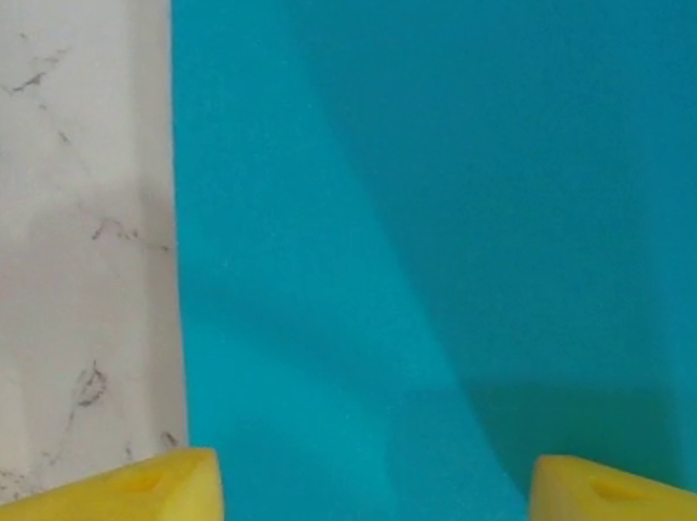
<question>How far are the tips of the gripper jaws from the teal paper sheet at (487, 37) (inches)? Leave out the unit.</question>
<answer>2.5</answer>
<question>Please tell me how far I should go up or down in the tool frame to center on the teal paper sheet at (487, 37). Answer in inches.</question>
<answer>2.2 up</answer>
